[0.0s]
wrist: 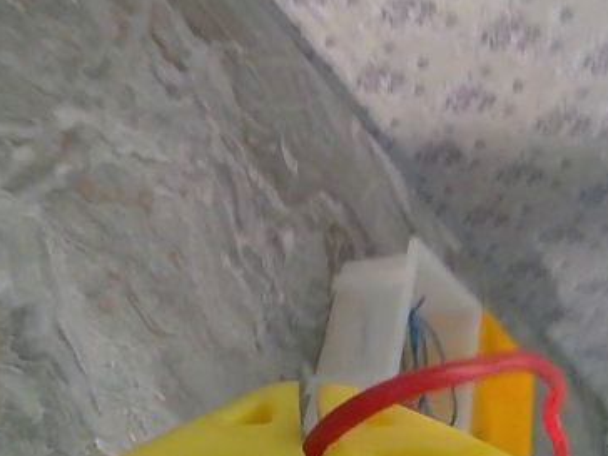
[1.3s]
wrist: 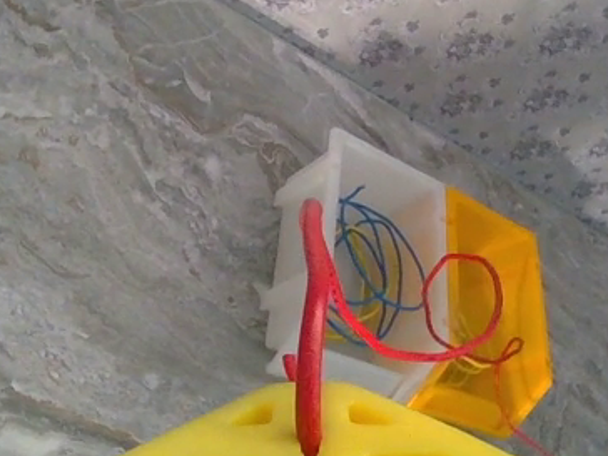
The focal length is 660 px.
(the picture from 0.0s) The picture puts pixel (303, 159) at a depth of 560 mm.
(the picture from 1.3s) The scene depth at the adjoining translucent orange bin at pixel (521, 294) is 597 mm.
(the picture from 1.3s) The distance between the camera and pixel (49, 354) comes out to 397 mm.
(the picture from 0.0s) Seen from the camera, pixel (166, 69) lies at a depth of 453 mm.
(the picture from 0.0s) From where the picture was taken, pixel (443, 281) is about 557 mm away.
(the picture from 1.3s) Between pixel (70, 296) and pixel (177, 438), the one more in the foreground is pixel (177, 438).
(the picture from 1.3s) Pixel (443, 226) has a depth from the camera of 537 mm.
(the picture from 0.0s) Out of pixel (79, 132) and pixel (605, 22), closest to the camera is pixel (79, 132).
